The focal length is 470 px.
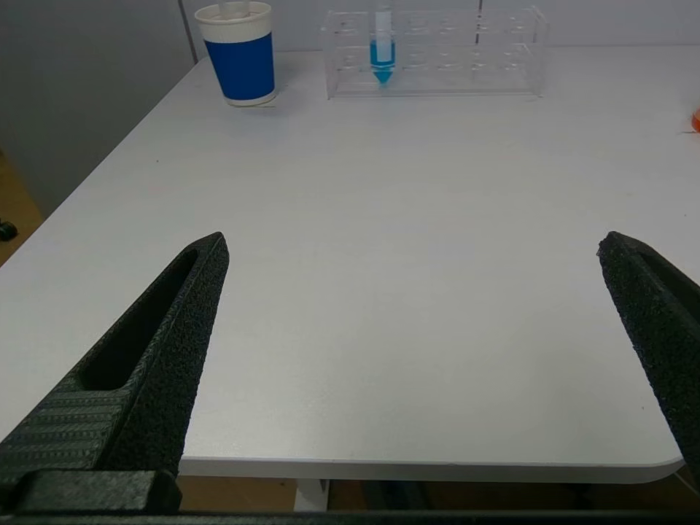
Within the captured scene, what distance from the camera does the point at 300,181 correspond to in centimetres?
40.8

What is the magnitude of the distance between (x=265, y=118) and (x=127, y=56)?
14.77 inches

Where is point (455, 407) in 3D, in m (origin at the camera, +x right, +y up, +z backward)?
(0.053, -0.073, -0.233)

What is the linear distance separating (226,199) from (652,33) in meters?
0.634

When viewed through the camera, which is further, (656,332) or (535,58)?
(535,58)

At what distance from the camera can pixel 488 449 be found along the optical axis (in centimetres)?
21.6

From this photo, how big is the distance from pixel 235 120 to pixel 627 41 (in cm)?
55.5

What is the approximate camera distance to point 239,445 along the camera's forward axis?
22.8 cm

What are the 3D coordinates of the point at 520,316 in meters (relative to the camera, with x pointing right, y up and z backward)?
(0.102, -0.032, -0.274)

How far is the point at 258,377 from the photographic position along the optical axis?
258mm

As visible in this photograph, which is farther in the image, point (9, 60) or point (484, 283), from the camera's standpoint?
point (9, 60)

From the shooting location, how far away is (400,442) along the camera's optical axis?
22.2 centimetres

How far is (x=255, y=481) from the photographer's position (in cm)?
25.6

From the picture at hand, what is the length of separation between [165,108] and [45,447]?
0.560 m

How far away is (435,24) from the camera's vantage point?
0.643 m

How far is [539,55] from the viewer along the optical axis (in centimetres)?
51.8

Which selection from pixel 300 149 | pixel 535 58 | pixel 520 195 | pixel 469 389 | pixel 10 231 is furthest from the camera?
pixel 10 231

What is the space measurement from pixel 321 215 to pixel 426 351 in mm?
151

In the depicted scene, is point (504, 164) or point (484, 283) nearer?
point (484, 283)

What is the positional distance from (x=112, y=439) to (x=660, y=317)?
0.101 m

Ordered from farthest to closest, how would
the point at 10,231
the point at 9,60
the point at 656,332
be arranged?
the point at 10,231 → the point at 9,60 → the point at 656,332

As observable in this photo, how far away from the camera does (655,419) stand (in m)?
0.218

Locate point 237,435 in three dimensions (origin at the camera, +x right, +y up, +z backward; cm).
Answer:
(-5.5, -8.4, -23.3)
